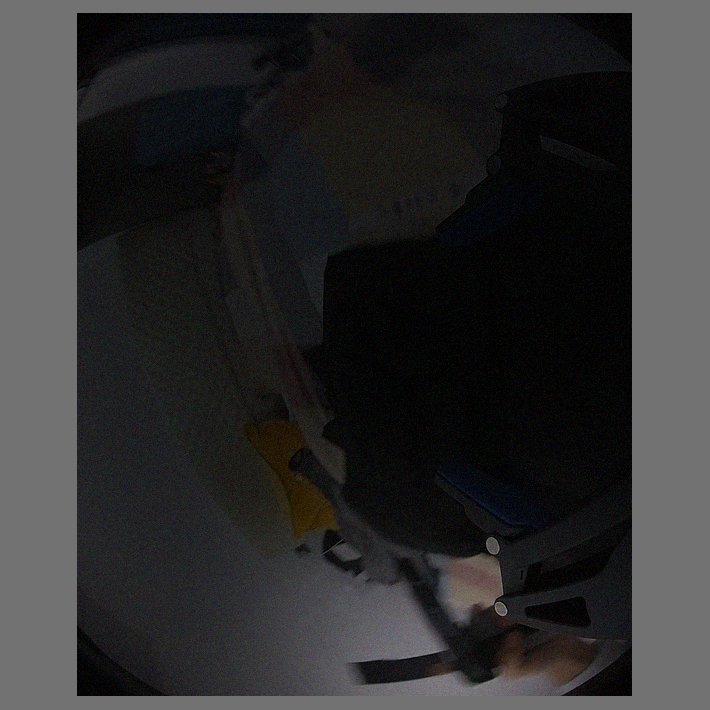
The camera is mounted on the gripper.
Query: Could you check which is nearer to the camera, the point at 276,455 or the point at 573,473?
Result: the point at 573,473
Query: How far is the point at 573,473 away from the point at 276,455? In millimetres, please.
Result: 968 mm
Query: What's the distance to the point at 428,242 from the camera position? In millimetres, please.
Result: 230 mm
